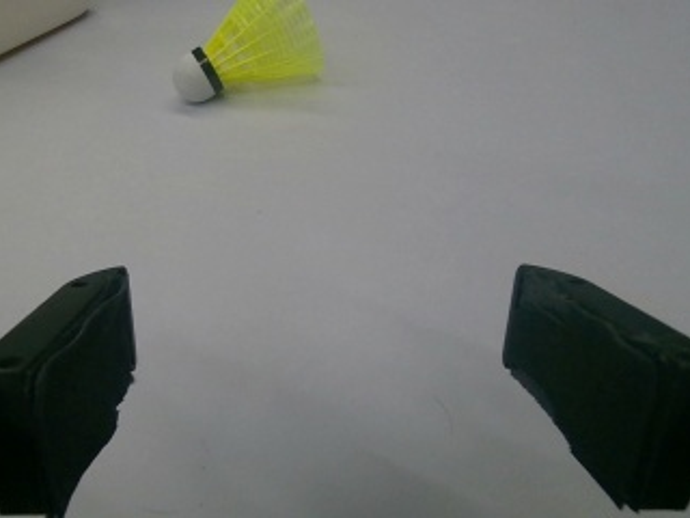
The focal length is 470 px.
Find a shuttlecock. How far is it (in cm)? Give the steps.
Location: (261, 48)
Edge pixels: (179, 60), (316, 28)
Size in pixels = sqrt((316 - 179)^2 + (60 - 28)^2) = 141 px
Actual size ≈ 7.7 cm
Distance = focal length * actual size / size in pixels = 470 * 7.7 / 141 = 25.7 cm
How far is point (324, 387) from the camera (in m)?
0.142
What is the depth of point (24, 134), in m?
0.270
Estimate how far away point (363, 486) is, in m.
0.121
